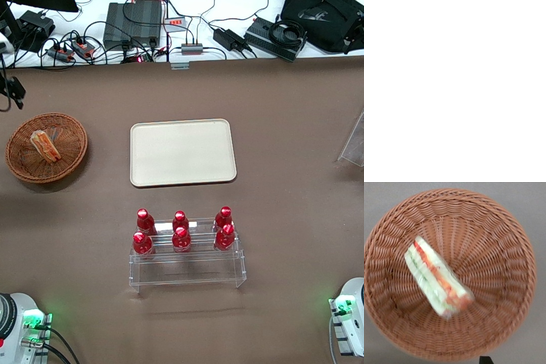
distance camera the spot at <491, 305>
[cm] 42 cm.
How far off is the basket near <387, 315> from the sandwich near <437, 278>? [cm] 14 cm.
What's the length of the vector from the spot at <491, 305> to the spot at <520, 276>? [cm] 8 cm.
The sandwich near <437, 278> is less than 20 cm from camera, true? No.
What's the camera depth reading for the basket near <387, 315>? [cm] 38 cm.
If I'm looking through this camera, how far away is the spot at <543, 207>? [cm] 41 cm.
